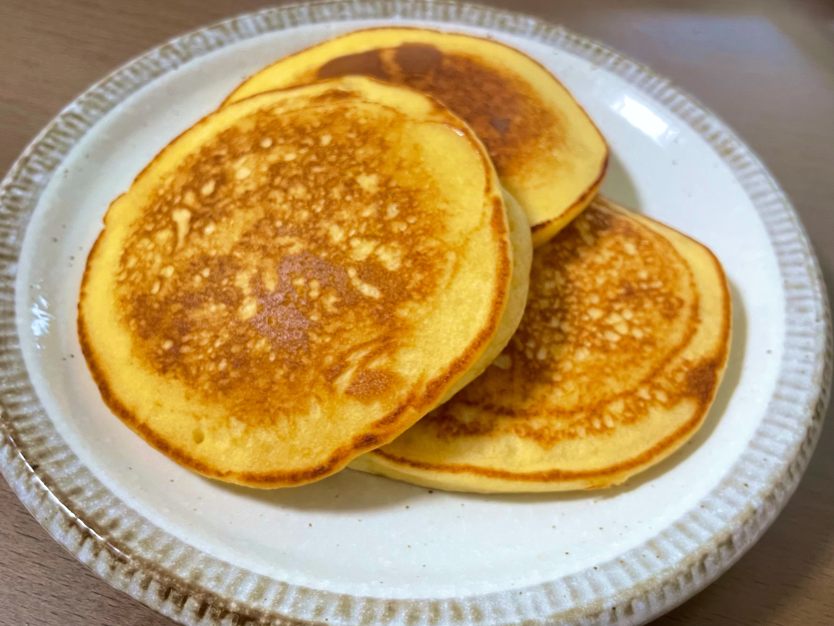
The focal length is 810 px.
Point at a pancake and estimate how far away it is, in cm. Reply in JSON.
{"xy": [298, 280], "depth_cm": 20.6}
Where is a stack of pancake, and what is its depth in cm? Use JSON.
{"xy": [398, 283], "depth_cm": 20.2}
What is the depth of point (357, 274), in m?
0.20
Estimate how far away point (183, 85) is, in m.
0.28
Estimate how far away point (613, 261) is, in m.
0.23
